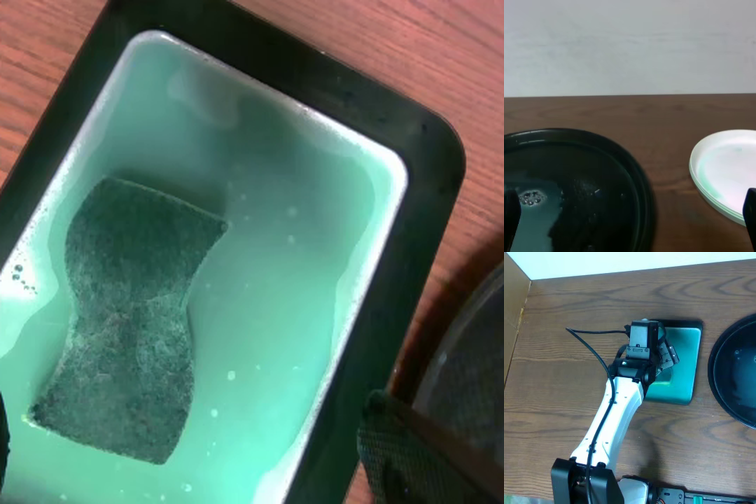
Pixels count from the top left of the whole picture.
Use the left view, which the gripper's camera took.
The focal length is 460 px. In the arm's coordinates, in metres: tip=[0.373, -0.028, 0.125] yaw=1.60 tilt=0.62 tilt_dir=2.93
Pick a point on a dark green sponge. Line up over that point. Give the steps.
Dark green sponge: pixel (131, 315)
Where the gripper would land: (142, 365)
Offset right in the image ≈ -0.004 m
Offset up in the image ≈ 0.020 m
Image right, in the arm's axes = (cos(yaw), sin(yaw)) = (cos(1.60), sin(1.60)) = (-0.029, 1.000)
Image up, in the arm's axes = (-sin(yaw), cos(yaw)) = (-1.000, -0.029)
Move = offset right · image right + offset up · image up = -0.004 · (-0.029, 1.000) + 0.020 · (-1.000, -0.029) = (-0.020, -0.005) m
New position = tip + move = (0.373, -0.028) + (-0.020, -0.005) = (0.353, -0.033) m
Length of the move = √((-0.020)² + (-0.005)²) = 0.021 m
Already lined up (within 0.02 m)? 0.021 ≥ 0.02, so no
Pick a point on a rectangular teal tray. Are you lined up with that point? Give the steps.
Rectangular teal tray: pixel (377, 182)
Where the gripper would land: (142, 365)
Offset right in the image ≈ 0.128 m
Offset up in the image ≈ 0.093 m
Image right, in the arm's axes = (cos(yaw), sin(yaw)) = (cos(1.60), sin(1.60)) = (-0.029, 1.000)
Image up, in the arm's axes = (-sin(yaw), cos(yaw)) = (-1.000, -0.029)
Move = offset right · image right + offset up · image up = 0.128 · (-0.029, 1.000) + 0.093 · (-1.000, -0.029) = (-0.097, 0.125) m
New position = tip + move = (0.373, -0.028) + (-0.097, 0.125) = (0.276, 0.097) m
Length of the move = √((-0.097)² + 0.125²) = 0.158 m
Lined up (within 0.02 m)? 0.158 ≥ 0.02, so no
